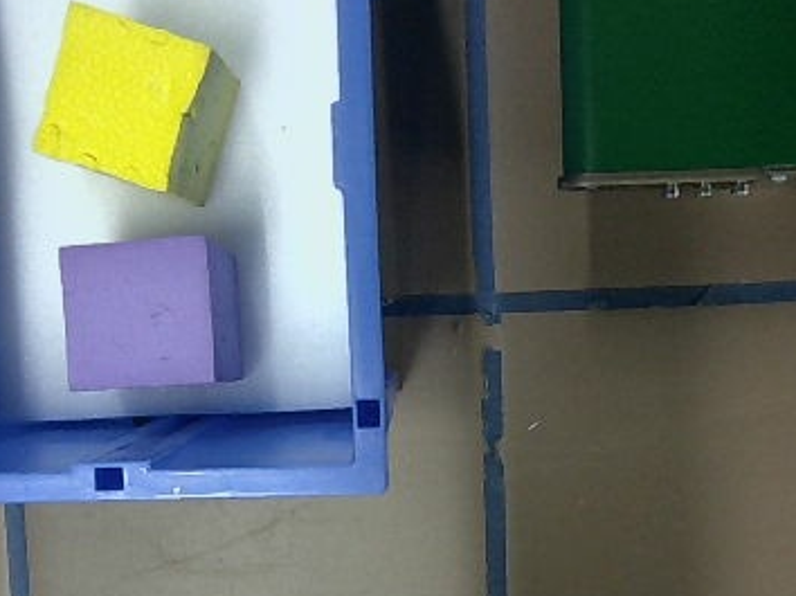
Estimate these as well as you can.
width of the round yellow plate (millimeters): Not in this picture
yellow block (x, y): (131, 102)
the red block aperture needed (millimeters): Not in the image
